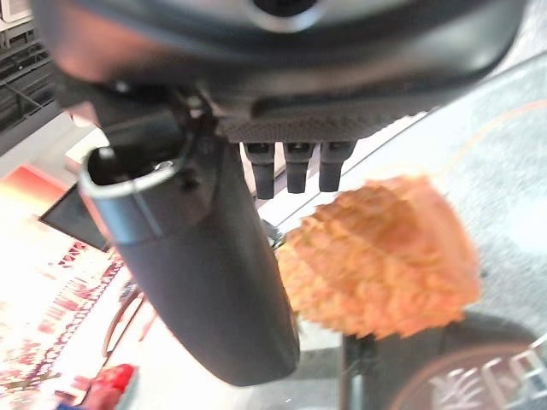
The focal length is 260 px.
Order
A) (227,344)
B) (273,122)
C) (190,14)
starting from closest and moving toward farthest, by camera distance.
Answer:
(190,14)
(273,122)
(227,344)

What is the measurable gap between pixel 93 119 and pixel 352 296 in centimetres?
13.0

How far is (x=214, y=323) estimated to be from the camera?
0.076 meters

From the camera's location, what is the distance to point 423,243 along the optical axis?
129 millimetres

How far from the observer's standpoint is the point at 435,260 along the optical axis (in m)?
0.128

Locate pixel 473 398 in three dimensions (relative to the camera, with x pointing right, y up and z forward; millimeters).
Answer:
(97, -88, 124)

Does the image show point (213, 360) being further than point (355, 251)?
No

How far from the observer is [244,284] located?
0.241ft

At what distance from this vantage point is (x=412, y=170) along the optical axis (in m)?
0.276

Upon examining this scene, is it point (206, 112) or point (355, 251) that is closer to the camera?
point (206, 112)

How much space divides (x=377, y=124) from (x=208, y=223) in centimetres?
4.7

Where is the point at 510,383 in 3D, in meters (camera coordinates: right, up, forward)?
(0.107, -0.076, 0.115)

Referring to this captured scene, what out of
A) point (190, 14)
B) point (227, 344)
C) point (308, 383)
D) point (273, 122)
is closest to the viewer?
point (190, 14)

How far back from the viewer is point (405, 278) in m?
0.129

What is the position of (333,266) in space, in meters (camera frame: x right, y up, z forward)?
(0.033, -0.028, 0.141)

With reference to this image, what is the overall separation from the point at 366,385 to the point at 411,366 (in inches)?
1.50

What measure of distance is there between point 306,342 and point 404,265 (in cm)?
16.8

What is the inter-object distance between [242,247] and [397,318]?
0.103 m

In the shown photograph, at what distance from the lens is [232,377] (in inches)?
3.63

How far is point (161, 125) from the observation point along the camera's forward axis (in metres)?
0.052

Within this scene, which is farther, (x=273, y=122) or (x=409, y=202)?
(x=409, y=202)

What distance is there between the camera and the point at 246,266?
7.2cm
